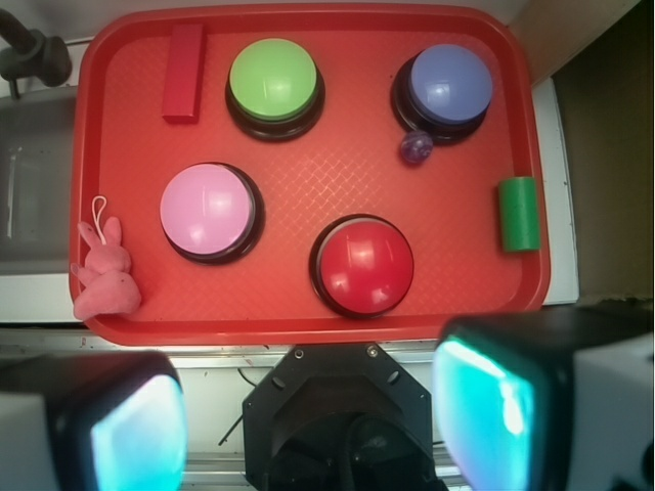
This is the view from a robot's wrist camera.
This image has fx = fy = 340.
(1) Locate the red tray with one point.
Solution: (308, 322)
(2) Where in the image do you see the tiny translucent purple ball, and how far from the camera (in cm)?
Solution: (415, 148), 28.3 cm
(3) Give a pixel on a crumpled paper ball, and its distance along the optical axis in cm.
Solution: crumpled paper ball not visible
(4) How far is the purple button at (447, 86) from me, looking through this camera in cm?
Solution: 27.2
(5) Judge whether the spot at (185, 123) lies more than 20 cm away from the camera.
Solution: yes
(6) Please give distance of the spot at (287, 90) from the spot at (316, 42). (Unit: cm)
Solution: 7.8
